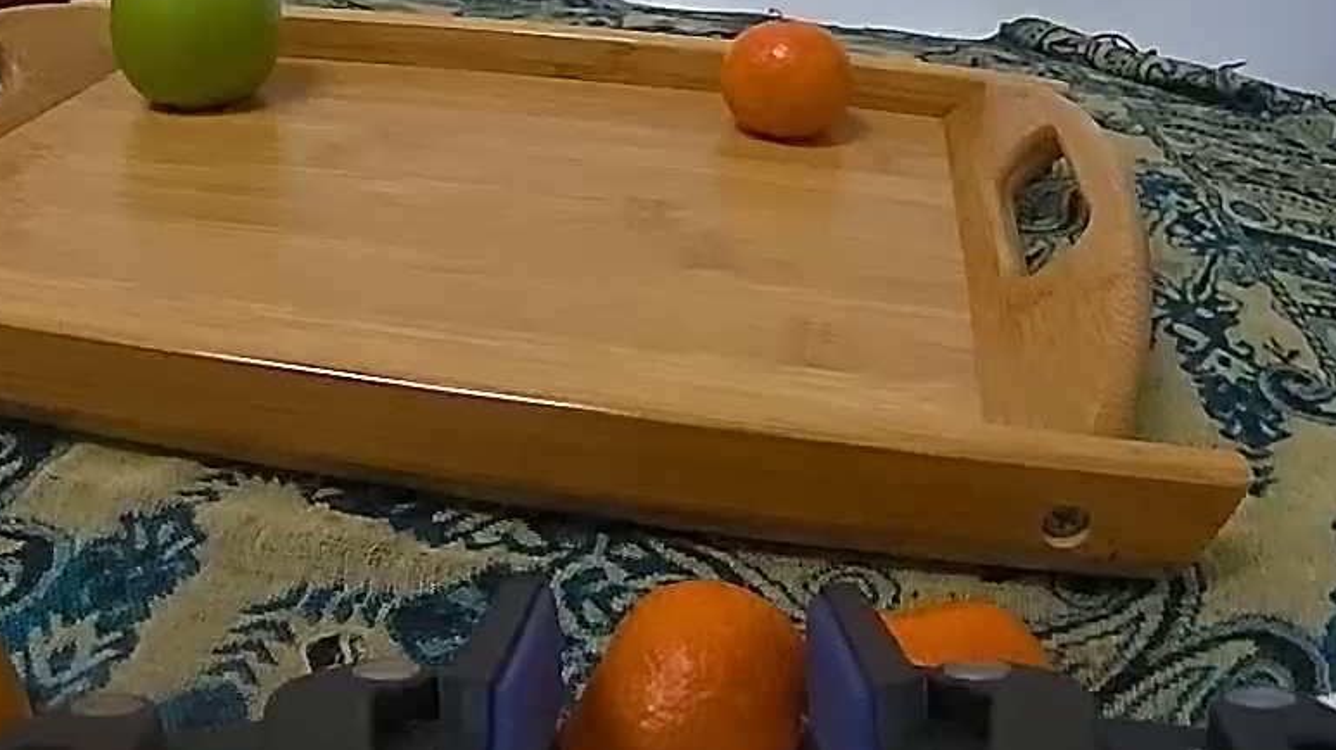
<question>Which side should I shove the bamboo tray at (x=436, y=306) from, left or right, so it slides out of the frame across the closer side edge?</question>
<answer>right</answer>
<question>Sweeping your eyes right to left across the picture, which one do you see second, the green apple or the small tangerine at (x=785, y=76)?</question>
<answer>the green apple</answer>
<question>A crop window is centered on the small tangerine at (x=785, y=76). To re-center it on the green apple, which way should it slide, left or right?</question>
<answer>left</answer>
